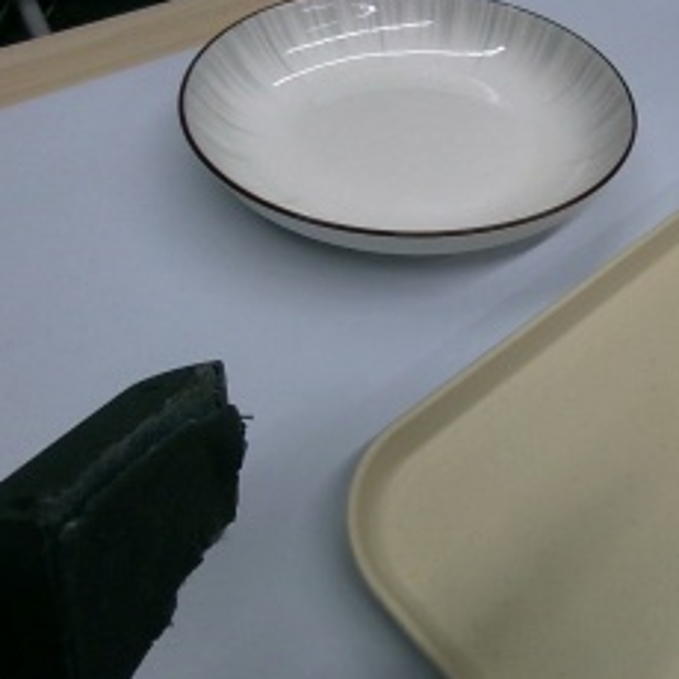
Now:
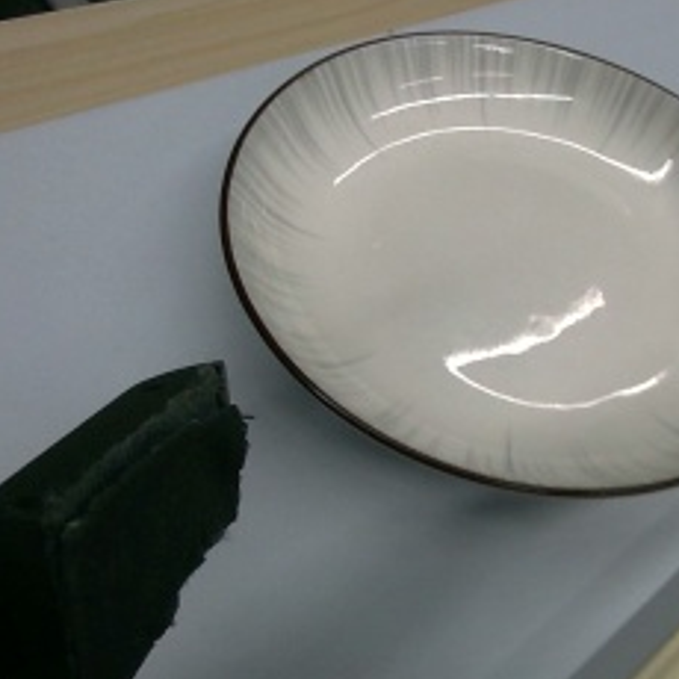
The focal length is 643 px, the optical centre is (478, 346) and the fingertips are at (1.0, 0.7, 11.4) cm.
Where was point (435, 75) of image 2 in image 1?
[336, 20]
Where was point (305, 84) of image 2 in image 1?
[238, 32]
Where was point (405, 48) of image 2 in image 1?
[311, 2]
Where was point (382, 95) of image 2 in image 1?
[299, 39]
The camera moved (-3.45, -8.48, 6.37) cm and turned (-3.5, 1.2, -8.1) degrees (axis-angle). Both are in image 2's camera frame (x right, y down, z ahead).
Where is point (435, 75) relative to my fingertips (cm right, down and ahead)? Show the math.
Match in image 1: (336, 20)
Lens distortion: small
Without the rotation = (336, 20) rotated by (3.5, -1.2, 8.1) degrees = (369, -51)
Parallax in y = -51 - 75 = -126 px
Pixels from centre = -51 - 346 = -397 px
Depth = (focal length * move down - pixels from centre * move ahead) / parallax = (643 * (-8.48) - (-397) * 6.37) / (-126) = (-5452.64 - (-2528.89)) / (-126) = -2923.75 / (-126) = 23.2 cm
Right of the camera = (x - centre x) * depth / focal length = (435 - 478) * 23.2 / 643 = -1.6 cm
Down from the camera = (y - centre y) * depth / focal length = (75 - 346) * 23.2 / 643 = -9.8 cm
Offset = (right, down, depth) - fingertips = (-1.6, -9.8, 23.2) - (1.0, 0.7, 11.4) = (-2.6, -10.5, 11.8) cm
If I closed now, would that point be between the fingertips? no
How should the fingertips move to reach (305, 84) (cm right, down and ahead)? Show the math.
Match in image 1: (238, 32)
Lens distortion: small
Without the rotation = (238, 32) rotated by (3.5, -1.2, 8.1) degrees = (266, -54)
Parallax in y = -54 - 84 = -138 px
Pixels from centre = -54 - 346 = -400 px
Depth = (focal length * move down - pixels from centre * move ahead) / parallax = (643 * (-8.48) - (-400) * 6.37) / (-138) = (-5452.64 - (-2548)) / (-138) = -2904.64 / (-138) = 21.0 cm
Right of the camera = (x - centre x) * depth / focal length = (305 - 478) * 21.0 / 643 = -5.7 cm
Down from the camera = (y - centre y) * depth / focal length = (84 - 346) * 21.0 / 643 = -8.6 cm
Offset = (right, down, depth) - fingertips = (-5.7, -8.6, 21.0) - (1.0, 0.7, 11.4) = (-6.7, -9.3, 9.6) cm
If I closed now, would that point be between the fingertips? no
